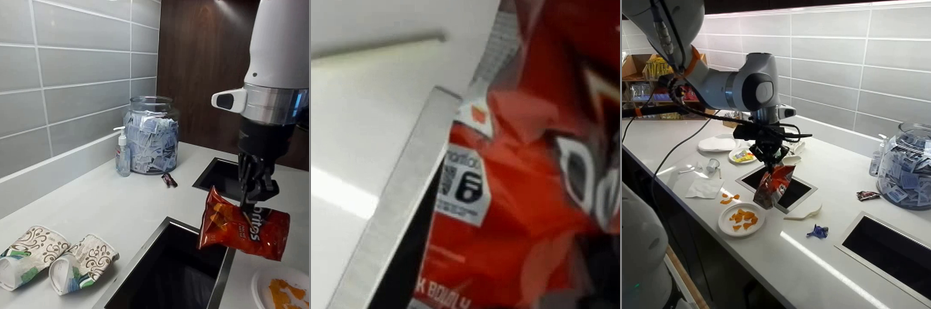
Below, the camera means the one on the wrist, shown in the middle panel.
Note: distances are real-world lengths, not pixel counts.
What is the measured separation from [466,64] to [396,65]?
3.2 centimetres

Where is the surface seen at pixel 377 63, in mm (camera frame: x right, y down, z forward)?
(-39, -40, 304)

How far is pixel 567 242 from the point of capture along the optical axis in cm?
16.2

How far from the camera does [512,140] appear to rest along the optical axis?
16.5 cm

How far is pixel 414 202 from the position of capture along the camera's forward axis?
12.56 inches

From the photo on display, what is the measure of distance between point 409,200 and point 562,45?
17.6cm

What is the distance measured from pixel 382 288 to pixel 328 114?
0.09 m

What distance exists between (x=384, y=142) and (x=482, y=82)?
15.0 cm

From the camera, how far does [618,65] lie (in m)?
0.15

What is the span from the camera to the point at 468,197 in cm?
17.3

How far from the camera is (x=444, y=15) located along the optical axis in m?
0.30

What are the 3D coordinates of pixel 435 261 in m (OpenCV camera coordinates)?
(-0.008, 0.029, 0.178)

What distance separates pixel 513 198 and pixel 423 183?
0.498 feet

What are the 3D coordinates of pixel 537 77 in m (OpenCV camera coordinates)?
(0.017, -0.018, 0.158)

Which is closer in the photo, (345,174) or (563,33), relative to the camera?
(563,33)

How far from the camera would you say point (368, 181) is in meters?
0.32

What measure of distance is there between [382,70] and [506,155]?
5.96 inches

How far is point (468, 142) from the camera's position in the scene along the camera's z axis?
17.3 centimetres

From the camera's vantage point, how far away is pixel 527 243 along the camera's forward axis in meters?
0.17
